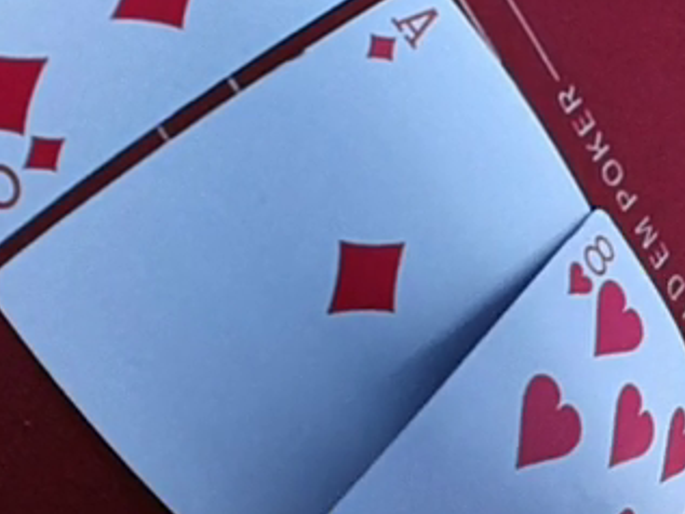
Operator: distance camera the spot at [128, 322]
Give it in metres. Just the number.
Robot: 0.090
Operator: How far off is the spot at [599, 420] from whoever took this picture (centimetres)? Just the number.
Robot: 11.4
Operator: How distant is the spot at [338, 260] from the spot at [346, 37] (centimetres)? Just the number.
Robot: 3.4
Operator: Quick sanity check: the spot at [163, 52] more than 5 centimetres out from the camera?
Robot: Yes.
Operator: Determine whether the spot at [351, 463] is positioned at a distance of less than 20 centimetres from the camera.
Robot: Yes.
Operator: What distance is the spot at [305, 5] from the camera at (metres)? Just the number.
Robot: 0.106
